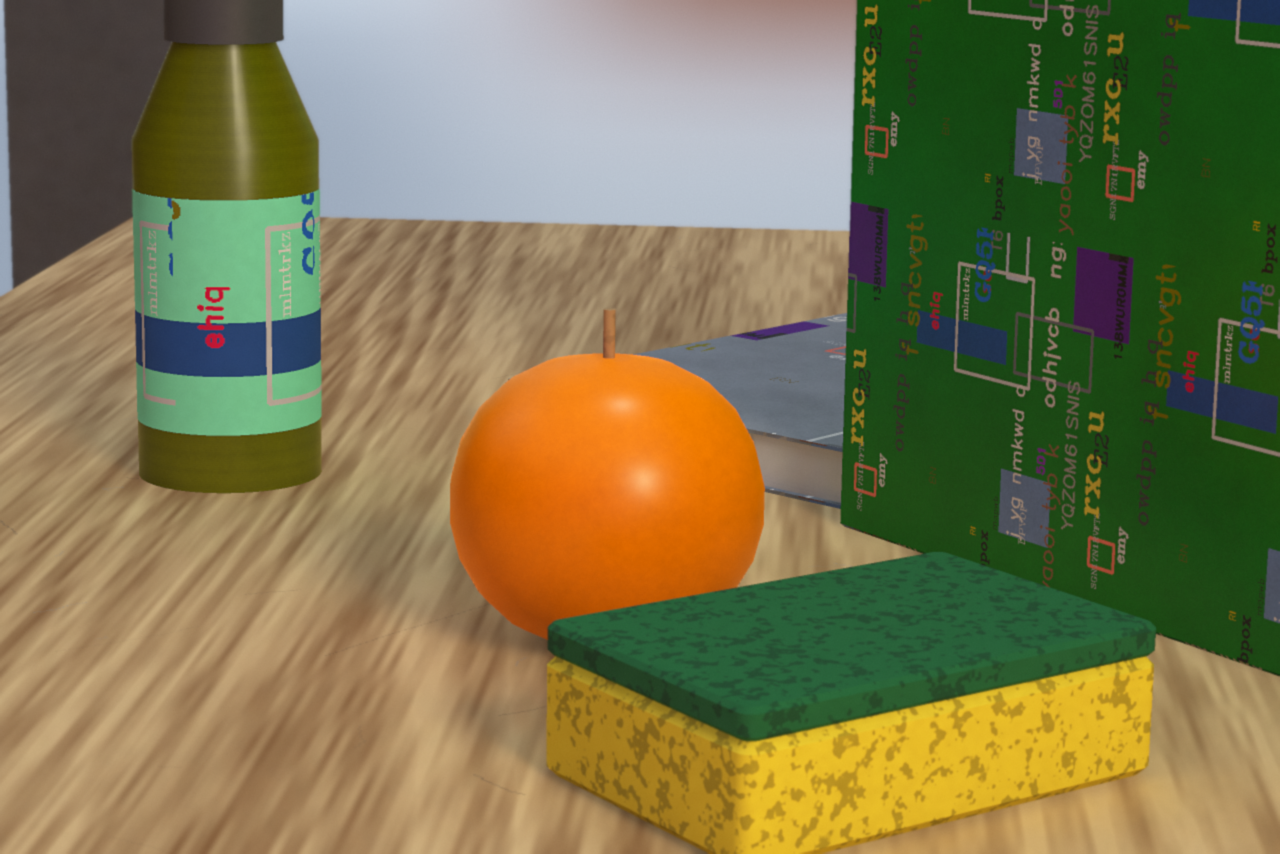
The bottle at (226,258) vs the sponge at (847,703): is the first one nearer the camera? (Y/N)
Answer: N
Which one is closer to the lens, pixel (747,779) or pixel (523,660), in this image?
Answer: pixel (747,779)
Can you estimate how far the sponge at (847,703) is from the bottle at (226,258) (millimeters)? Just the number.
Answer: 285
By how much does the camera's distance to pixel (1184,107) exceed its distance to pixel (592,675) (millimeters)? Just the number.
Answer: 84
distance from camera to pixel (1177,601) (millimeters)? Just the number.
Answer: 616
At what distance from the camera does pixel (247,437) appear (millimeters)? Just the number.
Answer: 731
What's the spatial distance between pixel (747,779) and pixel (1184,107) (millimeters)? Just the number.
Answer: 197
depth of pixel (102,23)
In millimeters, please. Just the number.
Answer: 3521
